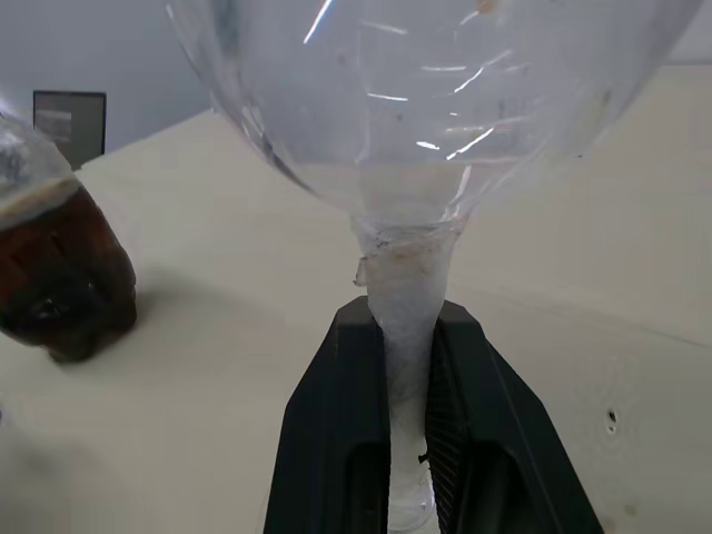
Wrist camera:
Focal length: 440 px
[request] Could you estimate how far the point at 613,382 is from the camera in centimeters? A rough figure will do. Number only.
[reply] 16
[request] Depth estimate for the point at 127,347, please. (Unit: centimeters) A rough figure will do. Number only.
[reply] 24
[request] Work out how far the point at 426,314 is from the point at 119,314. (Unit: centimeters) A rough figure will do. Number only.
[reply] 22
